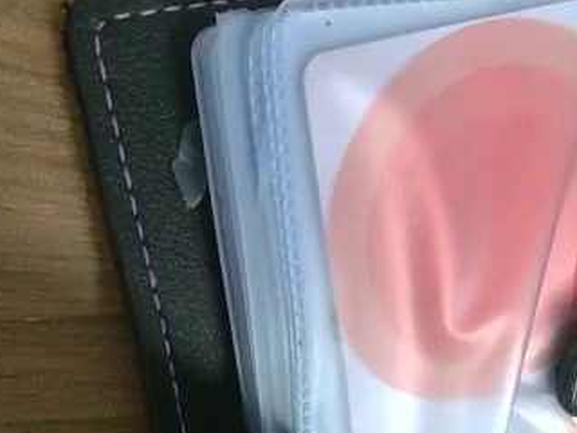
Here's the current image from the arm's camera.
Input: Where along the depth axis is point (x=509, y=293), counting from the camera in cm?
Output: 10.2cm
Input: Estimate the true distance between point (x=44, y=55) and point (x=509, y=293). In cm, please.
Output: 7.0cm
Input: please estimate depth for point (x=233, y=119)
In cm, please.
Output: 8.1cm
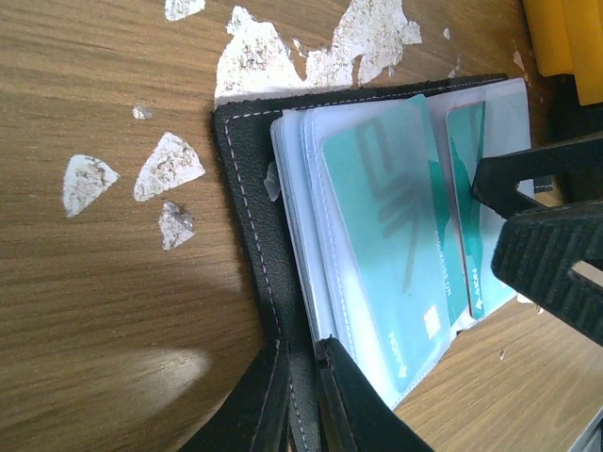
Input: Where along the depth axis is point (x=196, y=87), counting from the camera in cm?
Output: 8.6cm
Input: Estimate the true distance between point (x=194, y=260) and point (x=415, y=134). In cm, please.
Output: 8.0cm
Input: please estimate depth for point (x=102, y=243)
In cm, please.
Output: 7.6cm
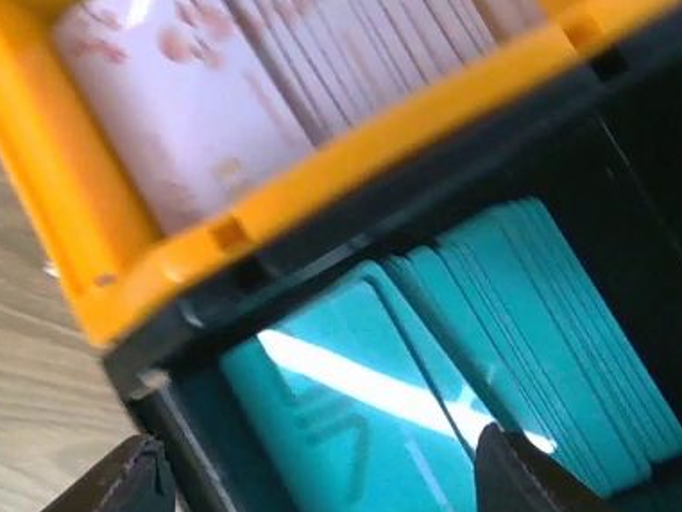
Input: Where along the depth axis is point (x=108, y=264), counting from the camera in cm?
Output: 18.4cm
Input: Estimate the true distance between point (x=360, y=396) and point (x=206, y=111). In cm, please.
Output: 9.7cm
Input: please estimate depth for point (x=616, y=342)
In cm, please.
Output: 20.7cm
